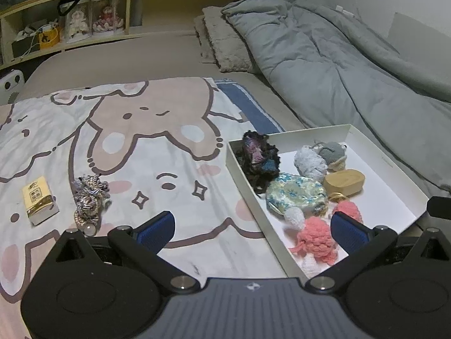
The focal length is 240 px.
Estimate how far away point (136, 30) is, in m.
0.996
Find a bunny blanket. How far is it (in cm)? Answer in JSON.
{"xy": [152, 123], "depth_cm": 47.9}
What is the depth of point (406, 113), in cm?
46.8
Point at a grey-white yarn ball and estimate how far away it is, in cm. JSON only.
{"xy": [310, 161], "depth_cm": 41.2}
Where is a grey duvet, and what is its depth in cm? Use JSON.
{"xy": [363, 69], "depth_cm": 63.5}
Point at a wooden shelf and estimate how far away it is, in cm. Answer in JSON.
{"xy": [128, 7], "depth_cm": 80.6}
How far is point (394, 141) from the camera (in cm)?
44.7
